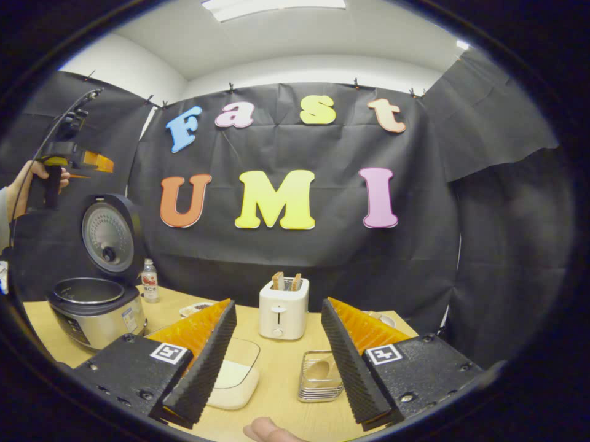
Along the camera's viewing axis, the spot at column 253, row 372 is 11 inches out.
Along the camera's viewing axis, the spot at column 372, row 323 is 4 inches out.
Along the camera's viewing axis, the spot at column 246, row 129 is 36 inches out.
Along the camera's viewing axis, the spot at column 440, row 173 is 31 inches out.
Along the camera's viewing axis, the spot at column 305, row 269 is 32 inches out.
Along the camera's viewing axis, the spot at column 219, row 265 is 32 inches out.
